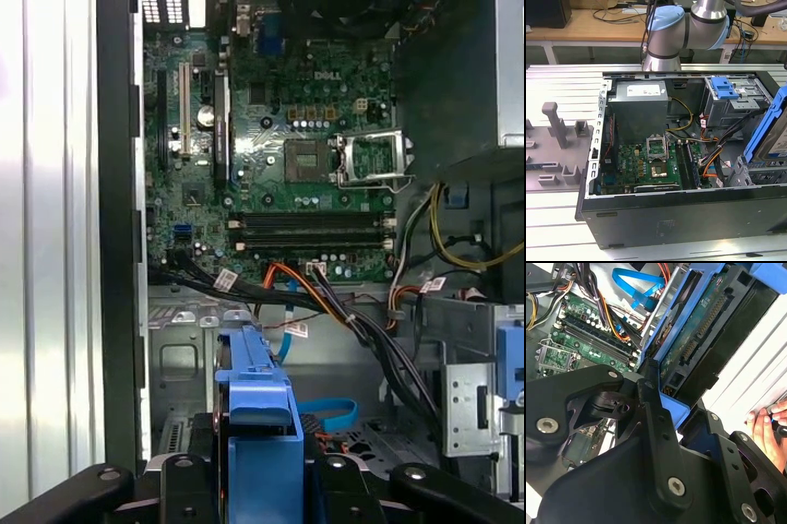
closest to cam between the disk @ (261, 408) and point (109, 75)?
The disk @ (261, 408).
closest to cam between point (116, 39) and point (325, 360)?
Point (116, 39).
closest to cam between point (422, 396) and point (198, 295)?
Point (422, 396).
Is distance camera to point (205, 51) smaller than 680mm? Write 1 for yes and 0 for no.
1
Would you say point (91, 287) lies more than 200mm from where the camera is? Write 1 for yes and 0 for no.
1
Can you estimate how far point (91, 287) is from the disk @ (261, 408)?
335mm.
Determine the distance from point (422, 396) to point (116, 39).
327mm.
